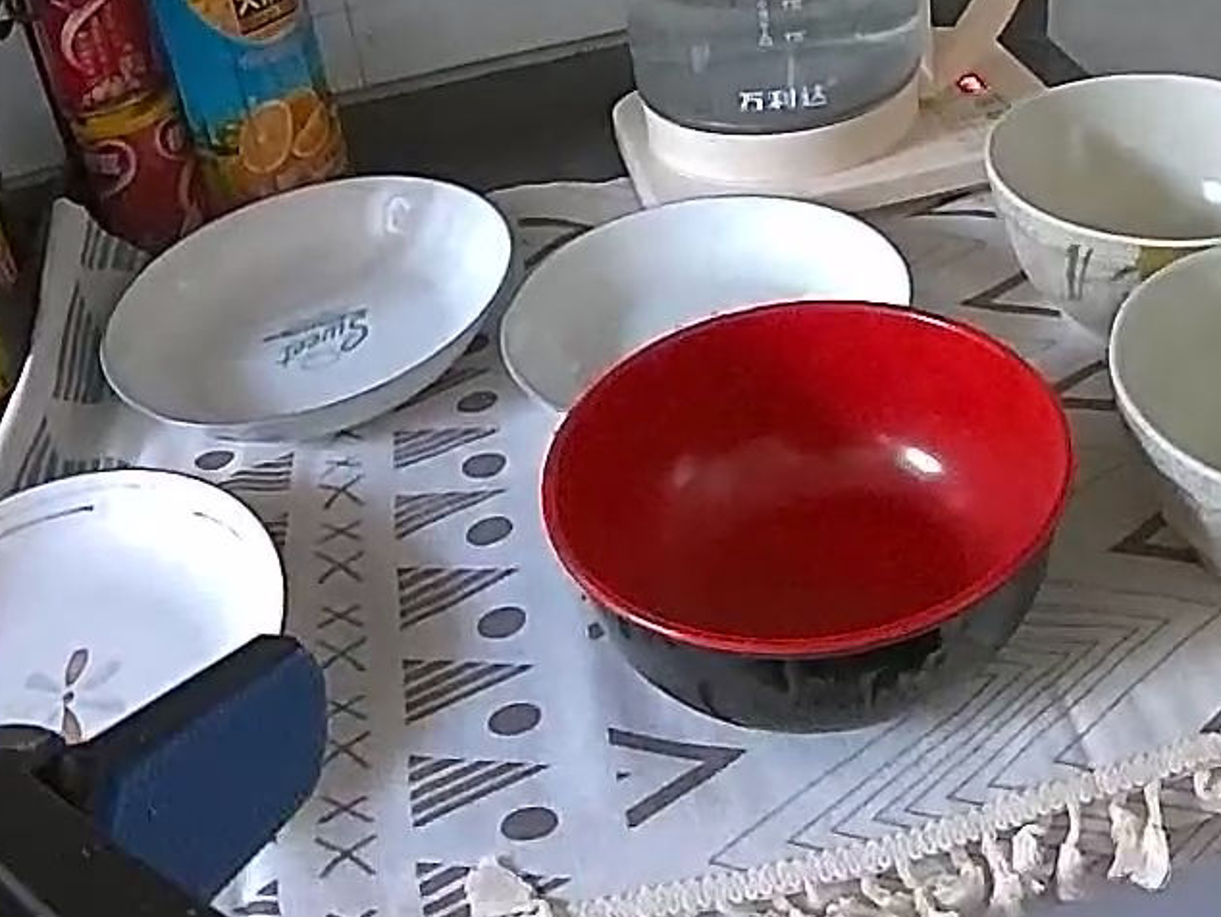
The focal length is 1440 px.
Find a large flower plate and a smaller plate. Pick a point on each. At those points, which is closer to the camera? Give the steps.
Large flower plate: pixel (51, 636), depth ≈ 50.4 cm
Smaller plate: pixel (686, 270), depth ≈ 66.6 cm
Compare the depths: 50.4 < 66.6
Closer: large flower plate
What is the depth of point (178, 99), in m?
0.714
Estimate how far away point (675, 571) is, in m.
0.483
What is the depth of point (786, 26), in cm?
65.5
